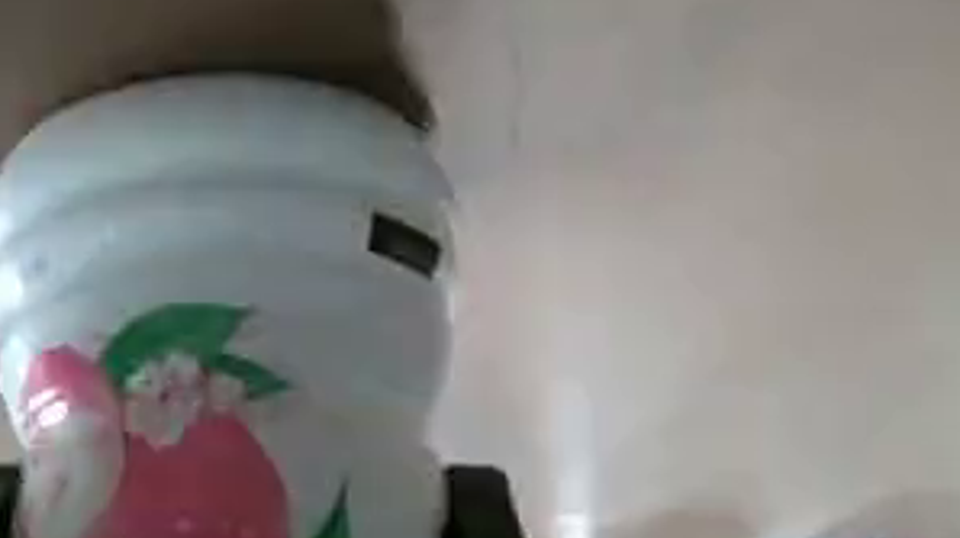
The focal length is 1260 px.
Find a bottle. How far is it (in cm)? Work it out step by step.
Pixel: (211, 249)
Opposite edges: (24, 471), (439, 471)
Span in pixels = 439 - 24 = 415 px
True span ≈ 4.5 cm
Distance = focal length · true span / span in pixels = 1260 · 4.5 / 415 = 13.7 cm
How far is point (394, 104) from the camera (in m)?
0.158
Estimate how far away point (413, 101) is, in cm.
15.8
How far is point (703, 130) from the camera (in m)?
0.171
